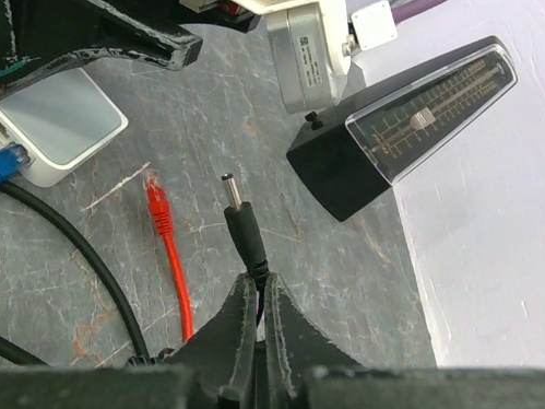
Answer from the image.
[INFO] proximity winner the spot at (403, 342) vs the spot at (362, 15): the spot at (362, 15)
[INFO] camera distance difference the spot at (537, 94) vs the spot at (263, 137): 98 millimeters
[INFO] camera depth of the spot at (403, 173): 451 millimeters
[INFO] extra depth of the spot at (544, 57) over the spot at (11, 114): 317 millimeters
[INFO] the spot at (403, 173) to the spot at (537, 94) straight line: 225 millimeters
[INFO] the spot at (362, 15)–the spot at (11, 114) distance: 177 millimeters
